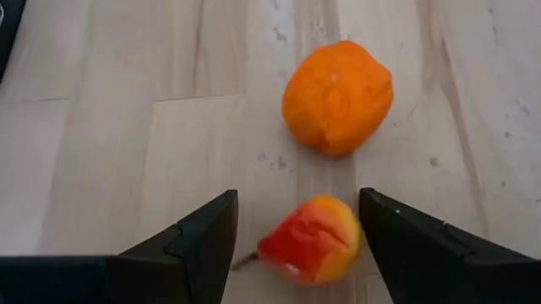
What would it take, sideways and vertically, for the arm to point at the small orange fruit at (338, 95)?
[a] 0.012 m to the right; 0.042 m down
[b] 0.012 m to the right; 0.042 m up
b
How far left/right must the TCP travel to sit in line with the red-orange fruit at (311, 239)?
0.002 m to the right.
